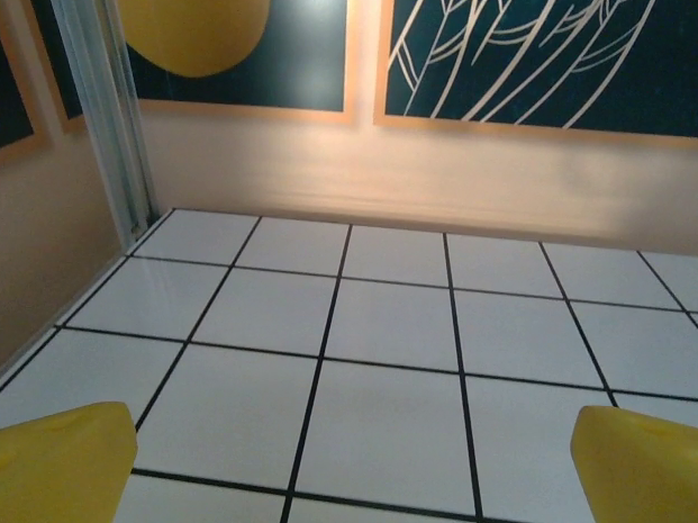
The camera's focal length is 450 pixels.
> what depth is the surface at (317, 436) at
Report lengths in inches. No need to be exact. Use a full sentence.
The distance between the lens and the surface at (317, 436) is 10 in.
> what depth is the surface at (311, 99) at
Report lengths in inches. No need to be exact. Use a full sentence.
The distance between the lens and the surface at (311, 99) is 17 in.
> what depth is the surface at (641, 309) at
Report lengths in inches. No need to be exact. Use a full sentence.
The distance between the lens and the surface at (641, 309) is 15 in.
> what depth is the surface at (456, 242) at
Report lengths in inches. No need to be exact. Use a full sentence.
The distance between the lens and the surface at (456, 242) is 18 in.
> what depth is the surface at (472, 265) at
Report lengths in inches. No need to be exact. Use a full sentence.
The distance between the lens and the surface at (472, 265) is 17 in.
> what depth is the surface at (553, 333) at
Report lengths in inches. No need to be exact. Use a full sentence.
The distance between the lens and the surface at (553, 333) is 14 in.
